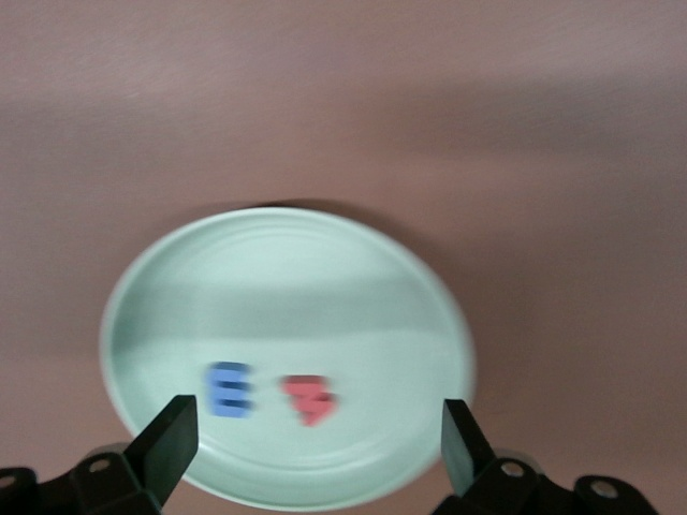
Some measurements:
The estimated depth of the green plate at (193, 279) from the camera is 0.232 metres.
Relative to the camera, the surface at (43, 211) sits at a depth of 0.225 metres.
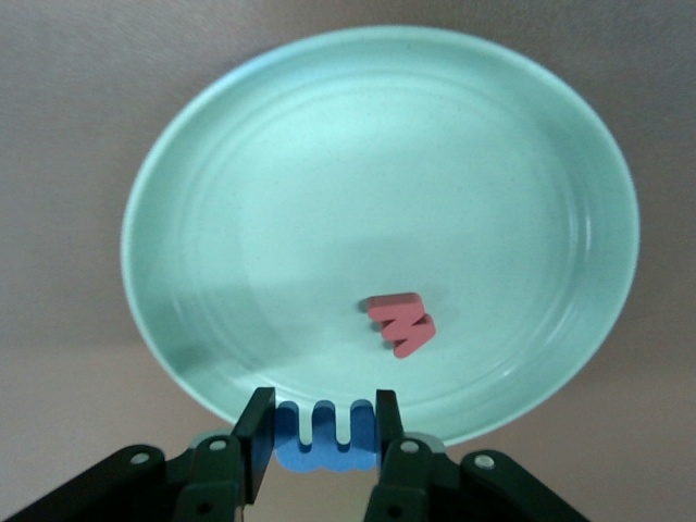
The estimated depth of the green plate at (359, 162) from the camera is 0.163 metres.
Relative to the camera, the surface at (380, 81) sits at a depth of 0.144 metres.
